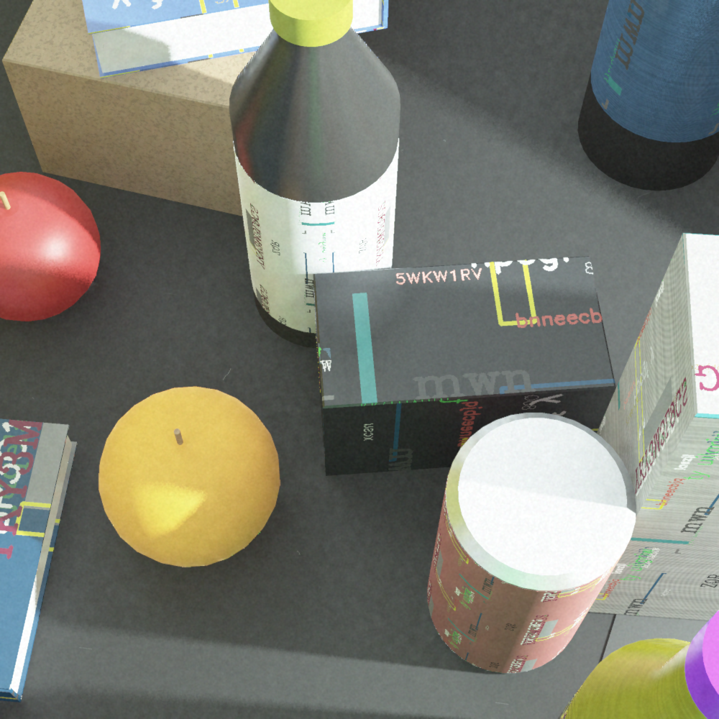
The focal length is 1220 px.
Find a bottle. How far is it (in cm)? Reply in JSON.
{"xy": [313, 159], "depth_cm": 45.9}
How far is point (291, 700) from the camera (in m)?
0.507
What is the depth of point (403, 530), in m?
0.542
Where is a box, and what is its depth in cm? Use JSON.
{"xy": [453, 356], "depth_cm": 50.2}
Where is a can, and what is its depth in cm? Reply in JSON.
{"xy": [526, 539], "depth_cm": 41.2}
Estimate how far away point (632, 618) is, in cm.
52.3
